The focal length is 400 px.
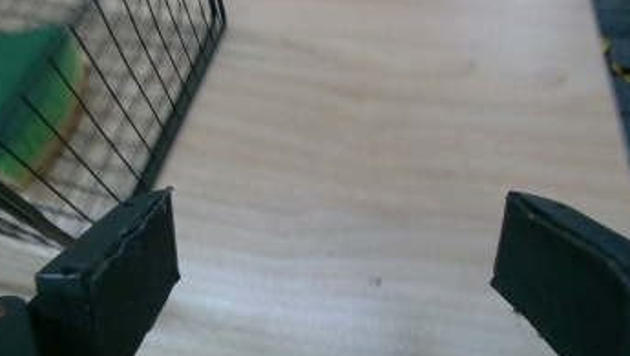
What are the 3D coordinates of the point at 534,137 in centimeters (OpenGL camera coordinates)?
(9.7, 1.8, -17.9)

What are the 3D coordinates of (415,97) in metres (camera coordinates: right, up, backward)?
(0.048, 0.038, -0.192)

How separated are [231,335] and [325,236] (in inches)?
1.99

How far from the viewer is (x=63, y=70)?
177 mm

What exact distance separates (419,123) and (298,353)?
11.2 centimetres

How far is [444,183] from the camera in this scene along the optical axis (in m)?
0.168

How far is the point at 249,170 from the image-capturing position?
172 millimetres

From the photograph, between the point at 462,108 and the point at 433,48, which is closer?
the point at 462,108

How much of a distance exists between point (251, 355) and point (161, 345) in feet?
0.105

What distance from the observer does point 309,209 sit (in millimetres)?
163

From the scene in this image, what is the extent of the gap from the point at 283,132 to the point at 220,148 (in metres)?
0.030

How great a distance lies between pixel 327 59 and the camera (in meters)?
0.205

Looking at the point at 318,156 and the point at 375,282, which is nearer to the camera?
the point at 375,282

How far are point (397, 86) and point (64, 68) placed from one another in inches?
6.16

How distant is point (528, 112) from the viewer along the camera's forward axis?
0.611 feet

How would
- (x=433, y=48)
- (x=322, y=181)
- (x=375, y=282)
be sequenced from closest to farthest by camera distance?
1. (x=375, y=282)
2. (x=322, y=181)
3. (x=433, y=48)

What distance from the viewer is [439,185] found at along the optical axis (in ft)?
0.551

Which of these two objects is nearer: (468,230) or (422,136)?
(468,230)

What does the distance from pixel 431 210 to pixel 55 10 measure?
240 mm

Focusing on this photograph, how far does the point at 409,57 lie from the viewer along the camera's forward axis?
0.205 metres

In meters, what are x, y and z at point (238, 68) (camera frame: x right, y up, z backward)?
(-0.039, 0.056, -0.203)

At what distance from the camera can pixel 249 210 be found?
0.163 meters

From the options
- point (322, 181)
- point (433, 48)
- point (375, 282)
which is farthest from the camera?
point (433, 48)
